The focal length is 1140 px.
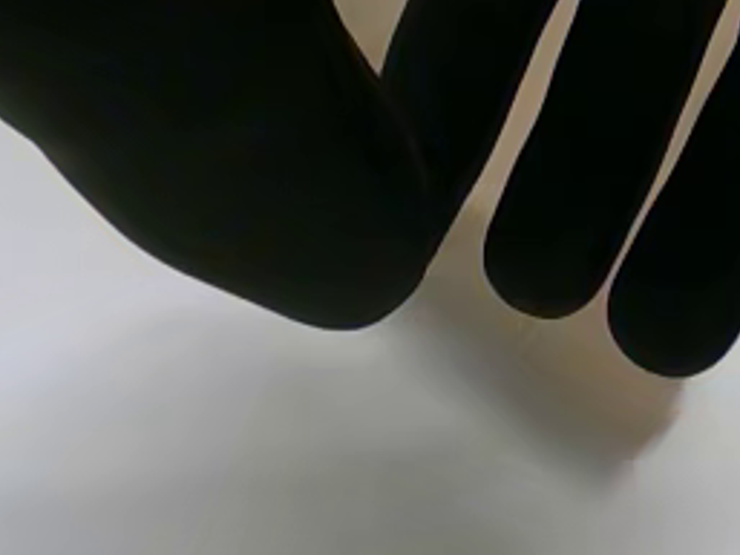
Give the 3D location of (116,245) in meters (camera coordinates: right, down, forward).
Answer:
(-0.052, -0.006, 0.250)

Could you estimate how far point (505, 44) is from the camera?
140 millimetres

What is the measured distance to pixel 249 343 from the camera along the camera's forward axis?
252 mm

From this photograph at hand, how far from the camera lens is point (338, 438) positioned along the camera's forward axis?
249 millimetres

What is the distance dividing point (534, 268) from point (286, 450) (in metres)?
0.12

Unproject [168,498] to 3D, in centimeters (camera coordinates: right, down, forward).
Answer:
(-3.9, 4.3, 22.4)

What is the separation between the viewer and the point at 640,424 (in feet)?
0.96

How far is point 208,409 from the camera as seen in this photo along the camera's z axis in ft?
0.78

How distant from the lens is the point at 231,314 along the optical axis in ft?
0.83

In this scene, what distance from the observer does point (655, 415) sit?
0.29 meters

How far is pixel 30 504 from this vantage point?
213 millimetres

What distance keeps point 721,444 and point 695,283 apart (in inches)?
7.36

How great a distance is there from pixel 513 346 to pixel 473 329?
0.01 meters

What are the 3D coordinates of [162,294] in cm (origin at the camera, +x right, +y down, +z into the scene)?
(-4.3, 0.4, 24.9)

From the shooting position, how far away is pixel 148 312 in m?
0.24
